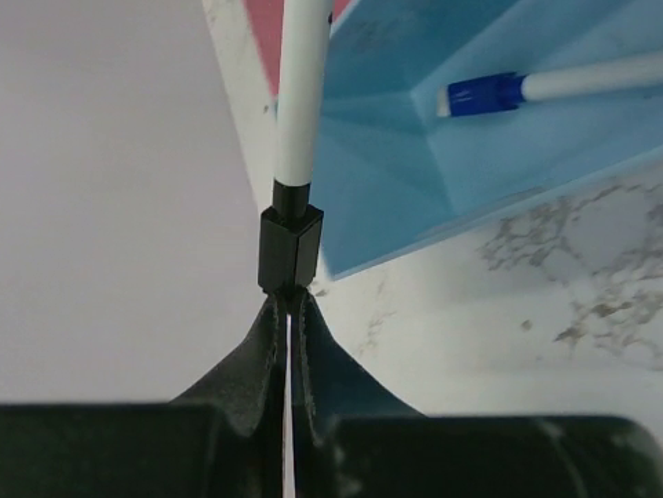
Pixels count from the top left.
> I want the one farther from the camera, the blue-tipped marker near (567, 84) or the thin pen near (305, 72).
blue-tipped marker
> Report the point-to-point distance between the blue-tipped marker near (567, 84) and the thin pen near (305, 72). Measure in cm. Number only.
10.3
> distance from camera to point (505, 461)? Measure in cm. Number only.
3.3
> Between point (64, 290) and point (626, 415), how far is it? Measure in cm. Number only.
32.6
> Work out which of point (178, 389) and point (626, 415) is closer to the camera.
point (626, 415)
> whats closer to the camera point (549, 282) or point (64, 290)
point (549, 282)
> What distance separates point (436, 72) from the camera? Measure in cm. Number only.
22.8
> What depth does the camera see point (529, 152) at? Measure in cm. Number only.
20.0
